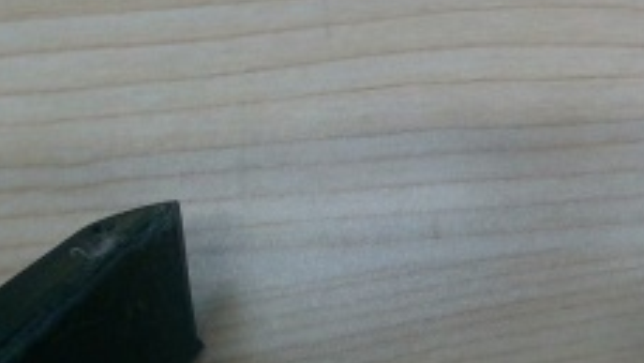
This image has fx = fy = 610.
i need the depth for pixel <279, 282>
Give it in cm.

10.1 cm

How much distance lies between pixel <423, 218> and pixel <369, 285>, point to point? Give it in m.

0.015 m

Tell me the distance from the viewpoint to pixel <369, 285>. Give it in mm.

99 mm

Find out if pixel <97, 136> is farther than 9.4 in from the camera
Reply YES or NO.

NO

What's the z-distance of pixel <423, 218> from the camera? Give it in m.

0.103 m

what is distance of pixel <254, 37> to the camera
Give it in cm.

12.5 cm

